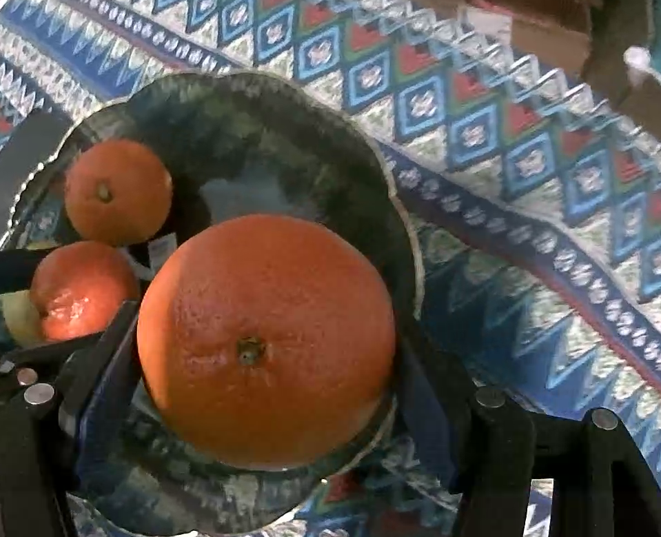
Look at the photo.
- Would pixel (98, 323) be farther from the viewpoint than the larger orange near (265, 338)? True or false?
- True.
